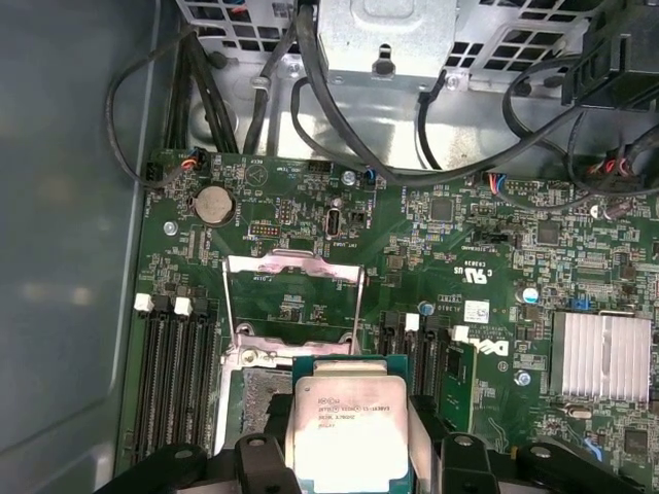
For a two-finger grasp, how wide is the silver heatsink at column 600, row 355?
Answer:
46 millimetres.
